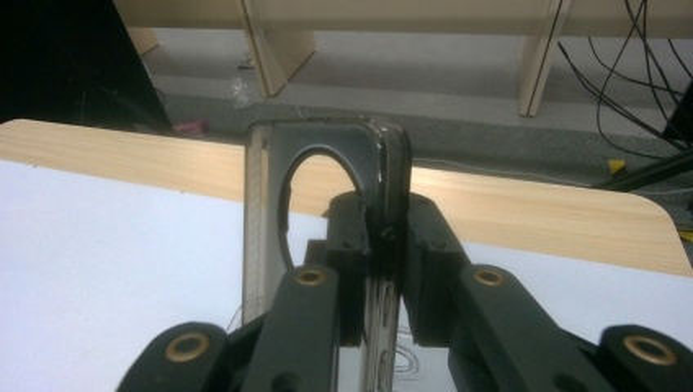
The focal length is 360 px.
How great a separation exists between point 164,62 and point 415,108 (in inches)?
66.06

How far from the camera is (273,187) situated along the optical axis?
0.126m

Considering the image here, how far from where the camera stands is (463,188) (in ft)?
1.016

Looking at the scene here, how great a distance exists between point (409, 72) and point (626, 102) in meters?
0.975

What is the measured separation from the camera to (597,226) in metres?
0.279

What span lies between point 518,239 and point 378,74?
1767mm

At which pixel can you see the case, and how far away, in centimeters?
[327, 129], 10.3 centimeters

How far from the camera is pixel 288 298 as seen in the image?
0.063 metres

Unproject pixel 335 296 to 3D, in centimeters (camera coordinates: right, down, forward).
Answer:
(-0.2, 1.8, 6.4)

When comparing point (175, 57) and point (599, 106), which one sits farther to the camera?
point (175, 57)

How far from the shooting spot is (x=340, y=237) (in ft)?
0.268

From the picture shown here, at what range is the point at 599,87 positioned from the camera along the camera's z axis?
1592 millimetres

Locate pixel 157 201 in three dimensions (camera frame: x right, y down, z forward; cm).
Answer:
(-17.2, 0.5, 32.3)

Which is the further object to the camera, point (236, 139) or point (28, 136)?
point (236, 139)

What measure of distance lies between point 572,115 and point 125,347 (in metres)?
1.717

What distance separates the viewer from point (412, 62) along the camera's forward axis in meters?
1.961

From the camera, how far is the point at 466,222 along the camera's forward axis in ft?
0.936
